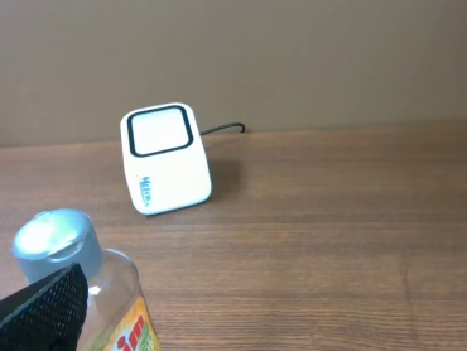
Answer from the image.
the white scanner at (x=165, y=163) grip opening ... 8.7 cm
